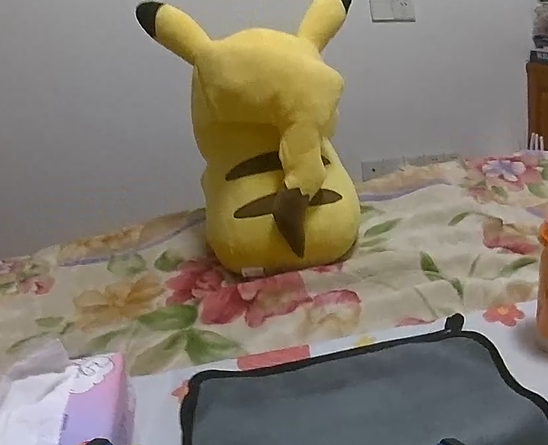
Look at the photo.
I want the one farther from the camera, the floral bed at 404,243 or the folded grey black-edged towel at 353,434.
I think the floral bed.
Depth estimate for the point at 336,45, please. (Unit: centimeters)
It's 165.2 cm away.
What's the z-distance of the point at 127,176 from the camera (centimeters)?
Looks like 164.5 cm.
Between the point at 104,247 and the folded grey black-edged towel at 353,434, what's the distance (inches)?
roughly 26.9 in
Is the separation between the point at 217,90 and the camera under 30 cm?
no
